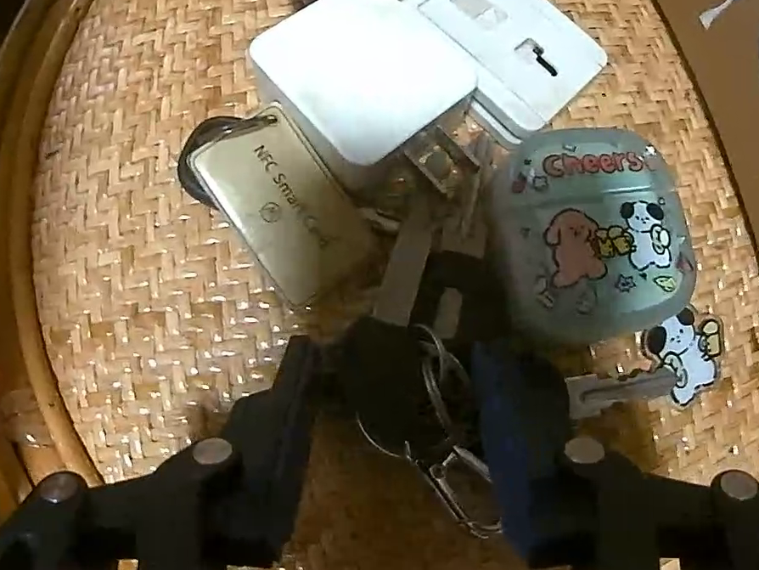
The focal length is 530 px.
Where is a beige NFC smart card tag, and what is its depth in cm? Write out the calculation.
Position in the image: (287, 216)
Endpoints: (232, 130), (340, 280)
Size in pixels = √((340 - 232)² + (280 - 130)²) = 185 px
True size ≈ 5.0 cm
Distance = focal length · true size / size in pixels = 530 · 5.0 / 185 = 14.3 cm
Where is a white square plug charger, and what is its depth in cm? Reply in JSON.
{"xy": [368, 88], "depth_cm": 13.6}
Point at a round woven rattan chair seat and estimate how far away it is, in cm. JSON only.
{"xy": [151, 309], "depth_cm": 13.5}
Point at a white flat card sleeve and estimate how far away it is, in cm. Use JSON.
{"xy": [508, 20], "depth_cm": 16.1}
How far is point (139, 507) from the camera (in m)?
0.07
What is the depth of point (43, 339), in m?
0.13
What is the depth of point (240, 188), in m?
0.14
